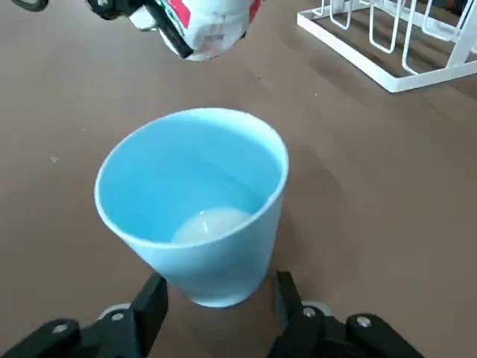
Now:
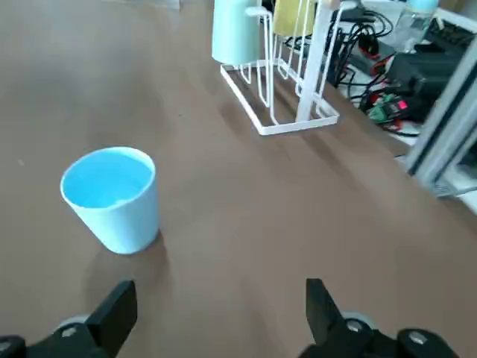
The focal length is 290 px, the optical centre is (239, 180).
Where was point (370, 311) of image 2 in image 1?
out of view
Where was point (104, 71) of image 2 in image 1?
[150, 40]
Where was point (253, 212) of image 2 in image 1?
[433, 218]
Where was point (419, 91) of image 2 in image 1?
out of view
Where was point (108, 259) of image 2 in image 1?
[193, 318]
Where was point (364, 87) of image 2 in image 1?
out of view
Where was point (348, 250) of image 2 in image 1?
out of view
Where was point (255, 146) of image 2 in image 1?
[387, 109]
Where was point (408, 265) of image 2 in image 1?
out of view
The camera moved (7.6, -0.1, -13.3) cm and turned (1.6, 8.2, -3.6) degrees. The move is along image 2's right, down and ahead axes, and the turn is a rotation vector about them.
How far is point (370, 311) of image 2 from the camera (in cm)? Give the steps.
In image 1: out of view, so can't triangulate
Depth ≈ 25.4 cm
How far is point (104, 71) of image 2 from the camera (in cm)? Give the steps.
In image 1: (150, 40)
Lens distortion: small
Without the rotation = (150, 40) rotated by (-1.6, -8.2, 3.6) degrees = (113, 36)
Shift in y = 36 - 71 = -35 px
Pixels from centre = 36 - 180 = -144 px
Depth = (focal length · move down - pixels from centre · move ahead) / shift = (290 · (-0.1) - (-144) · (-13.3)) / (-35) = (-29 - 1915.2) / (-35) = -1944.2 / (-35) = 55.5 cm
